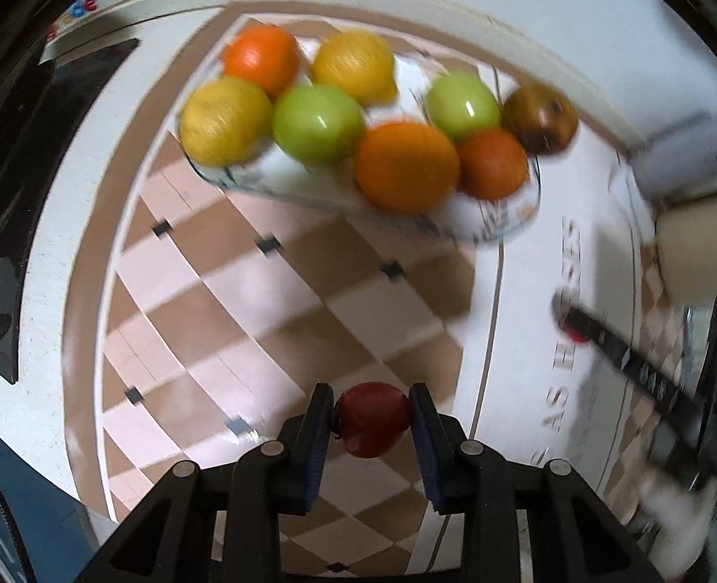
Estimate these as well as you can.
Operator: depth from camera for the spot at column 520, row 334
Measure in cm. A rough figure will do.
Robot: 23 centimeters.
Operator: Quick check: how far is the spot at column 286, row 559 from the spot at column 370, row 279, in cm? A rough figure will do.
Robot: 25 centimeters.
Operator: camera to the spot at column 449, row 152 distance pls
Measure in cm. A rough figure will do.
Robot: 18 centimeters.
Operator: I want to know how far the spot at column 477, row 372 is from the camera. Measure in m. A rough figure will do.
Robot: 0.22 meters.
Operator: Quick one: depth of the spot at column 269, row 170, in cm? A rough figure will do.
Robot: 21 centimeters.
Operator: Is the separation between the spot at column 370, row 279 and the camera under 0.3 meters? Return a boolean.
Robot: True
